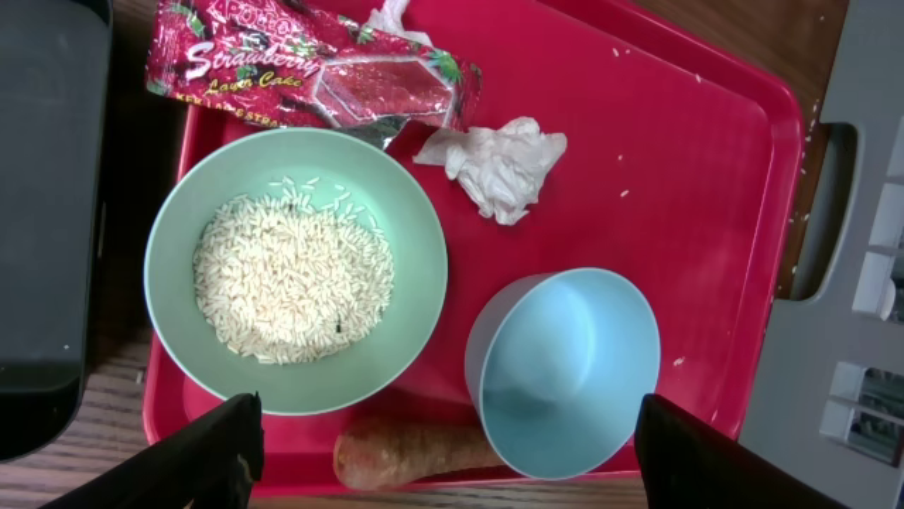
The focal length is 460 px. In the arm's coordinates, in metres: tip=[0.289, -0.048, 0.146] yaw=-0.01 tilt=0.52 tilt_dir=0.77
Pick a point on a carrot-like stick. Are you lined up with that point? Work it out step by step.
Carrot-like stick: pixel (390, 453)
Going straight down, the gripper lands at: (343, 298)
Gap right in the image ≈ 0.019 m
Gap up in the image ≈ -0.075 m
Image right, in the arm's axes = (cos(yaw), sin(yaw)) = (cos(-0.01), sin(-0.01)) = (1.000, -0.010)
Image up, in the arm's axes = (-sin(yaw), cos(yaw)) = (0.010, 1.000)
Move = gap right × image right + gap up × image up = 0.019 × (1.000, -0.010) + (-0.075) × (0.010, 1.000) = (0.018, -0.075) m
Goal = tip + move = (0.289, -0.048) + (0.018, -0.075) = (0.307, -0.123) m
Length of the move = √(0.018² + (-0.075)²) = 0.077 m
Lined up (within 0.02 m)? 0.077 ≥ 0.02, so no
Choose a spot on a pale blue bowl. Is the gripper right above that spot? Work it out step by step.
Pale blue bowl: pixel (562, 341)
Going straight down, the gripper lands at: (343, 298)
Gap right in the image ≈ 0.140 m
Gap up in the image ≈ -0.041 m
Image right, in the arm's axes = (cos(yaw), sin(yaw)) = (cos(-0.01), sin(-0.01)) = (1.000, -0.010)
Image up, in the arm's axes = (-sin(yaw), cos(yaw)) = (0.010, 1.000)
Move = gap right × image right + gap up × image up = 0.140 × (1.000, -0.010) + (-0.041) × (0.010, 1.000) = (0.140, -0.042) m
Goal = tip + move = (0.289, -0.048) + (0.140, -0.042) = (0.429, -0.090) m
Length of the move = √(0.140² + (-0.042)²) = 0.146 m
Lined up (within 0.02 m)? 0.146 ≥ 0.02, so no
